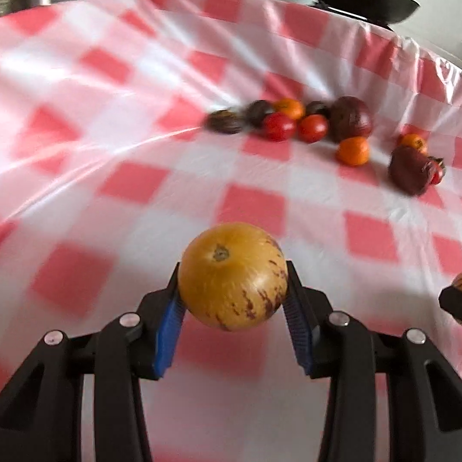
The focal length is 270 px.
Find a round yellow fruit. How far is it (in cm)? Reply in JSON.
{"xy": [233, 270], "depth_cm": 8.2}
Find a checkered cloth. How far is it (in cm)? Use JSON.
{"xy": [63, 174], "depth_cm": 20.7}
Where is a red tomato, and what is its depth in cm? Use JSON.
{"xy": [314, 126], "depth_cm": 31.0}
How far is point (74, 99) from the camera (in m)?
0.195
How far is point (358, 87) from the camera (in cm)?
31.9
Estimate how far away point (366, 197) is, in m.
0.251
